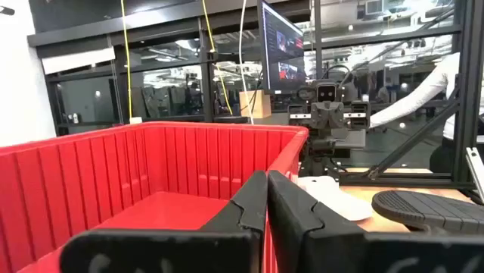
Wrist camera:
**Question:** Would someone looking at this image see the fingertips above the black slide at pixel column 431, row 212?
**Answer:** Yes.

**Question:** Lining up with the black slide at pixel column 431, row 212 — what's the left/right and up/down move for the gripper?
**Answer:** Right: 0.292 metres, then down: 0.191 metres.

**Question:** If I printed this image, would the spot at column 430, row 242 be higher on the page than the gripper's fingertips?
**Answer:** No.

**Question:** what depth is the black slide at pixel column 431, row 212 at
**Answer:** About 0.392 metres.

